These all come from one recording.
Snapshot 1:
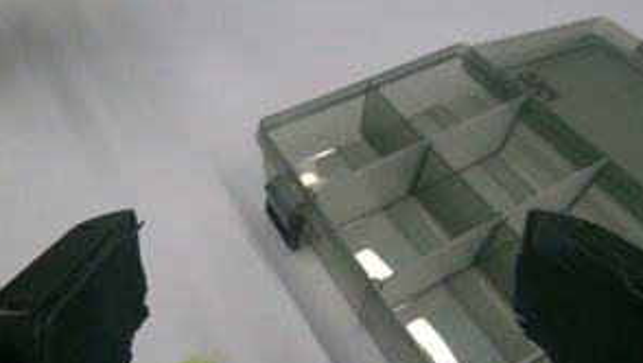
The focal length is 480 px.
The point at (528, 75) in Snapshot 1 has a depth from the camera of 295 millimeters.
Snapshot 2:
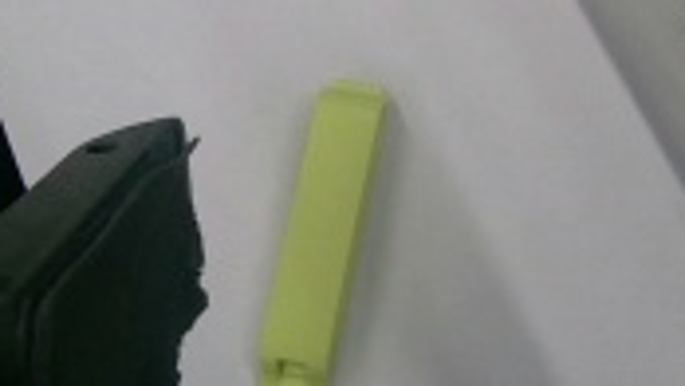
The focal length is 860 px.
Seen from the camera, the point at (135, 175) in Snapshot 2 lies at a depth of 87 millimeters.
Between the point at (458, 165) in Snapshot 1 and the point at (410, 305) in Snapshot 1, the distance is 85 millimeters.
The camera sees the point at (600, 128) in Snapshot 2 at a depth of 169 millimeters.
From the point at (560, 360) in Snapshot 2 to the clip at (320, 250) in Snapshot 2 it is 51 millimeters.
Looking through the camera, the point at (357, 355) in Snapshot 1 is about 203 millimeters away.
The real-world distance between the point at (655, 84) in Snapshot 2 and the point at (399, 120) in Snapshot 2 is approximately 53 millimeters.
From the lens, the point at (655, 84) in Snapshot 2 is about 169 millimeters away.
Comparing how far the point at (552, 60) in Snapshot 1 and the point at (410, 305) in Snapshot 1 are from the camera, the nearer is the point at (410, 305) in Snapshot 1.
